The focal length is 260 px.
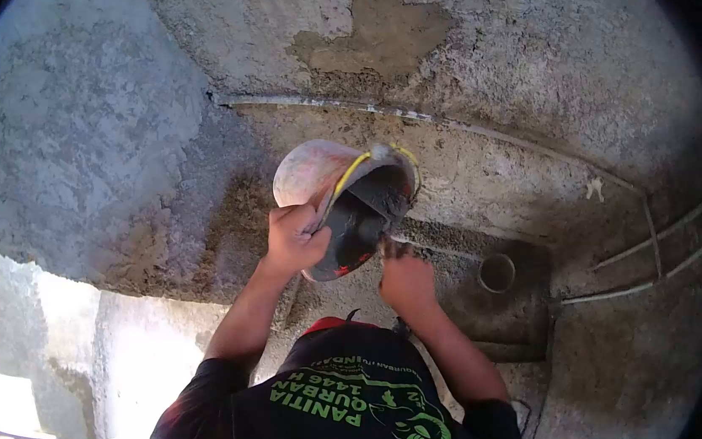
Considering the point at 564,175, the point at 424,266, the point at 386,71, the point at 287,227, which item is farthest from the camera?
the point at 564,175

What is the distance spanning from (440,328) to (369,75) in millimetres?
666

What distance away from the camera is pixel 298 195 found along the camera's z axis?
17.70 inches

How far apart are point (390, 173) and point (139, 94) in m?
0.741

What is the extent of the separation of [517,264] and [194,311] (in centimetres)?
221.1

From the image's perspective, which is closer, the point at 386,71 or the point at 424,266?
the point at 424,266

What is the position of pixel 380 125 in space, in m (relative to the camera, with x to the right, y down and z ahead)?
(0.113, -0.343, 0.908)

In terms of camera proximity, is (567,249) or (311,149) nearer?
(311,149)

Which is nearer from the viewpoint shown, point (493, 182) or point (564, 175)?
point (564, 175)

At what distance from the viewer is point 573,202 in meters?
0.864

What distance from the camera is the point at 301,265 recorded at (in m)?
0.368

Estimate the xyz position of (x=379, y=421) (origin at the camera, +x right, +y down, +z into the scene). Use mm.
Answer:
(36, 221, 222)

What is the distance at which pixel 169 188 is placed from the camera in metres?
0.717

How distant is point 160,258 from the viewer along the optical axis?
69.9 cm

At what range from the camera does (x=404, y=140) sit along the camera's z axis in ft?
3.073

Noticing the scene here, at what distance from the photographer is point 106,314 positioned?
1.522 metres

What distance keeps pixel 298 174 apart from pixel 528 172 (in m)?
0.870

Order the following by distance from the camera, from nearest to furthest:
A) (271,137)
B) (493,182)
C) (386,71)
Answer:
(386,71), (493,182), (271,137)

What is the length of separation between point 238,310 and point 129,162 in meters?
0.575

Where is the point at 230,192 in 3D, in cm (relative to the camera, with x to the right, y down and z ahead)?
(-52.9, -12.7, 106.2)

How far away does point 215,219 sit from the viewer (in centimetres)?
98.7

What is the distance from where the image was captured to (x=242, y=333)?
0.367m

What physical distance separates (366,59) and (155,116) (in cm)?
64.4
